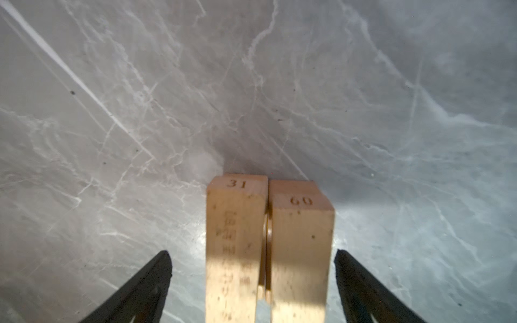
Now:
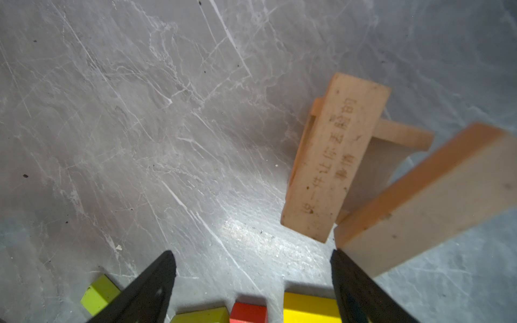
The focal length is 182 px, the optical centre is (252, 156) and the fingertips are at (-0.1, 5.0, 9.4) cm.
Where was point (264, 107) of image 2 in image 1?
[177, 186]
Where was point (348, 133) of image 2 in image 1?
[238, 244]
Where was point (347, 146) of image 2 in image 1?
[242, 255]
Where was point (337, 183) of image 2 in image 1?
[244, 289]
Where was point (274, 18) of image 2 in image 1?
[158, 95]
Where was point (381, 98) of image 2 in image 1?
[258, 206]
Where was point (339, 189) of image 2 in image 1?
[248, 294]
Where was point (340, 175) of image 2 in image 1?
[244, 282]
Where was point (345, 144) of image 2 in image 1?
[239, 254]
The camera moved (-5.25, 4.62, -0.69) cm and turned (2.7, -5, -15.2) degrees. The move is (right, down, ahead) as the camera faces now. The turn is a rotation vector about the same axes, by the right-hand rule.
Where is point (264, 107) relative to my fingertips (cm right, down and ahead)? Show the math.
Same point in image 1: (177, 186)
Lens distortion: small
Corrected for the turn = (177, 186) rotated by (-2.7, 5, 15.2) degrees = (188, 175)
Disparity in x = 188 − 264 = -76 px
Pixels from centre = 188 − 252 = -64 px
Depth = (focal length × move right − pixels from centre × move ahead) / disparity = (182 × (-5.25) − (-64) × (-0.69)) / (-76) = (-955.5 − 44.16) / (-76) = -999.66 / (-76) = 13.2 cm
Right of the camera ≈ 0.8 cm
Down from the camera ≈ -3.3 cm
Offset = (right, down, depth) − fingertips = (0.8, -3.3, 13.2) − (-0.1, 5.0, 9.4) = (0.9, -8.3, 3.8) cm
Between the fingers? no
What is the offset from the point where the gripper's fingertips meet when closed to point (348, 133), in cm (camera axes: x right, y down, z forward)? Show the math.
Same point in image 1: (238, 244)
Lens distortion: small
Corrected for the turn = (238, 244) rotated by (-2.7, 5, 15.2) degrees = (230, 249)
Disparity in x = 230 − 348 = -118 px
Pixels from centre = 230 − 252 = -22 px
Depth = (focal length × move right − pixels from centre × move ahead) / disparity = (182 × (-5.25) − (-22) × (-0.69)) / (-118) = (-955.5 − 15.18) / (-118) = -970.68 / (-118) = 8.2 cm
Right of the camera = (x − centre x) × depth / focal length = (348 − 252) × 8.2 / 182 = 4.3 cm
Down from the camera = (y − centre y) × depth / focal length = (133 − 156) × 8.2 / 182 = -1.0 cm
Offset = (right, down, depth) − fingertips = (4.3, -1.0, 8.2) − (-0.1, 5.0, 9.4) = (4.4, -6.0, -1.2) cm
Between the fingers? no
